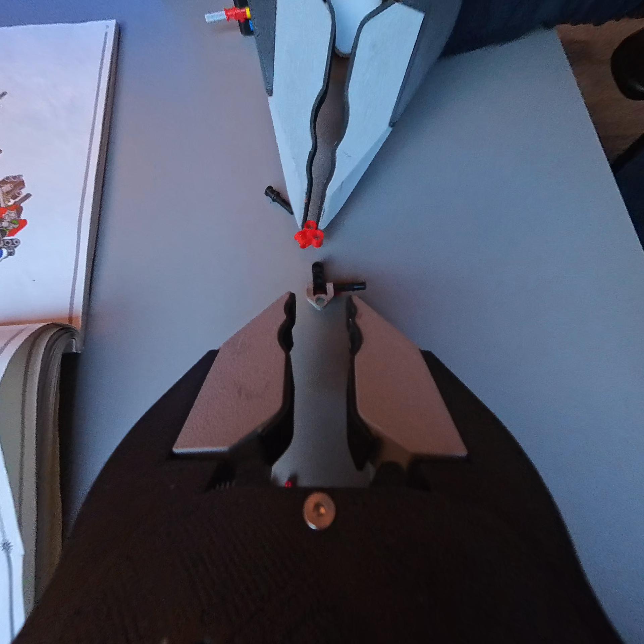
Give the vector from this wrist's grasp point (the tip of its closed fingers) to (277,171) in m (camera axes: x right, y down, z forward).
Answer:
(-0.032, -0.094, 0.042)

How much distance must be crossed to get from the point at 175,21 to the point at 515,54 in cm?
28.4

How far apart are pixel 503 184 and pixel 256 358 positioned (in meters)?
0.215

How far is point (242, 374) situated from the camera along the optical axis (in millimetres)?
84

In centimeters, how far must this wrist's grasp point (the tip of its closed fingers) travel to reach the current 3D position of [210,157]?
14.0

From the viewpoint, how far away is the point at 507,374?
0.163m

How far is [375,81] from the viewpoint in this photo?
128mm

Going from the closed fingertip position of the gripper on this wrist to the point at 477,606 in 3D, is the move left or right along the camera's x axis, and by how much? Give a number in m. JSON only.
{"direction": "right", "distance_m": 0.023}

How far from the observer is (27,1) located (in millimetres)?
229

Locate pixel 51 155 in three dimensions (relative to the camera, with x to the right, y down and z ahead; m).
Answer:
(-0.190, -0.117, 0.190)

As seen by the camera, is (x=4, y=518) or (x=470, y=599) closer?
(x=470, y=599)

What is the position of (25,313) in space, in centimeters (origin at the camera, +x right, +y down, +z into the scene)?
(-18.0, -0.5, 16.4)

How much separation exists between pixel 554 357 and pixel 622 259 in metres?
0.088

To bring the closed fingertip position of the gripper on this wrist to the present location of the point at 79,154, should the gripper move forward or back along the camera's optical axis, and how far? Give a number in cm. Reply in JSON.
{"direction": "forward", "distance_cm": 3.8}

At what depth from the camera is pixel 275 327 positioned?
0.346 ft

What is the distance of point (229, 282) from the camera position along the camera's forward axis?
175 mm

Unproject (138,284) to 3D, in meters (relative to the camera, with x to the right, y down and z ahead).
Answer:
(-0.118, -0.024, 0.174)

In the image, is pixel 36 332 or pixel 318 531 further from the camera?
pixel 36 332

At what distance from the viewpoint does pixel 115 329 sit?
6.55 inches

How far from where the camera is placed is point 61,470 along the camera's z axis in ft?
0.485

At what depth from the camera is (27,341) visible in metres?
0.134

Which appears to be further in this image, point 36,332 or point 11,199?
point 11,199

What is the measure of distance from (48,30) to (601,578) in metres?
0.523

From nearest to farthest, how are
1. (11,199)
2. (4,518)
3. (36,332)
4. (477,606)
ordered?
1. (477,606)
2. (4,518)
3. (36,332)
4. (11,199)

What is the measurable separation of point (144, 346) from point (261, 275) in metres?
0.083

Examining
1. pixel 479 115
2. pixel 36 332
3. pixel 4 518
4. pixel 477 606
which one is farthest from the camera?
pixel 479 115

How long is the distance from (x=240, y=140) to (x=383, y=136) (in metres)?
0.117
